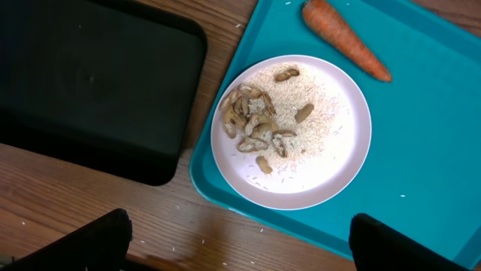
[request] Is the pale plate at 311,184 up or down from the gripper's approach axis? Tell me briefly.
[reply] It's down in the gripper's frame.
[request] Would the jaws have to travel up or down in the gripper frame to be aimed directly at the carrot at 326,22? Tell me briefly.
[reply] Shift up.
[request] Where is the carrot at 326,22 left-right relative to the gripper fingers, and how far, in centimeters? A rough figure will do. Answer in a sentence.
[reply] I need to move sideways to line up with the carrot at 326,22, and the move is 9 cm to the right.
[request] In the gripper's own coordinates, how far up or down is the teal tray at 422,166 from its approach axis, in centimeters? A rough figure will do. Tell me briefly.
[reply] Go 10 cm down.
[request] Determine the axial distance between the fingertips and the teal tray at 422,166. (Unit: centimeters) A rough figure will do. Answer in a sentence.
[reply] The axial distance from the jaws to the teal tray at 422,166 is 19 cm.
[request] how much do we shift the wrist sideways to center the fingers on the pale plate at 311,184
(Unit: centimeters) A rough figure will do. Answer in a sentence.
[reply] The side offset from the fingertips to the pale plate at 311,184 works out to 9 cm to the right.
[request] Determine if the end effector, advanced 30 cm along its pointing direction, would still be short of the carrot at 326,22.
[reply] no
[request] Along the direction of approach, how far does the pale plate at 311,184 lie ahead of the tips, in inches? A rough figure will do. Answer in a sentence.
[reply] The forward distance from the fingertips along the tool axis to the pale plate at 311,184 is 7 in.
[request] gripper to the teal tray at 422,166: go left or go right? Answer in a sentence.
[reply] From the hand's current position, the teal tray at 422,166 is to the right.
